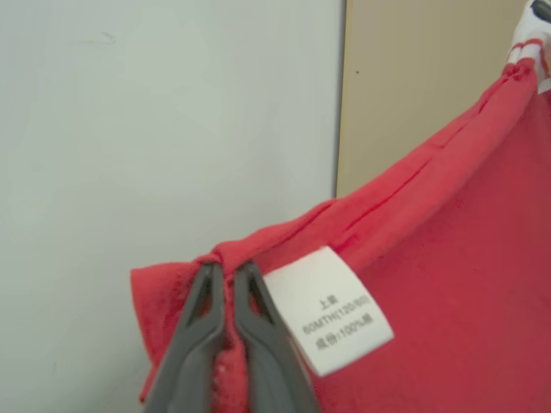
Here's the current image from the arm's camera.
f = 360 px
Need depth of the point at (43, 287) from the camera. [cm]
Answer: roughly 52.0 cm
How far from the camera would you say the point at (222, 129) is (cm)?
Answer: roughly 80.5 cm
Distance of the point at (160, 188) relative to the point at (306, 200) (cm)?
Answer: roughly 60.0 cm
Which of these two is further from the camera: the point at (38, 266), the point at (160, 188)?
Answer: the point at (160, 188)
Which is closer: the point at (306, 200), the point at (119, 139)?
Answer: the point at (119, 139)
